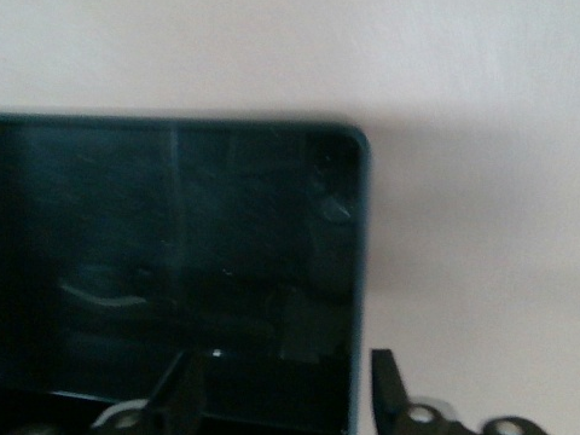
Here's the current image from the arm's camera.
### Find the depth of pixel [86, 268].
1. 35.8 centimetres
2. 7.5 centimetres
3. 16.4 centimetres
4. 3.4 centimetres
1

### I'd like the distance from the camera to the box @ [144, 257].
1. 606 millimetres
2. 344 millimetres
2

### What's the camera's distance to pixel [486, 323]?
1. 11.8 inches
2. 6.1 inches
1

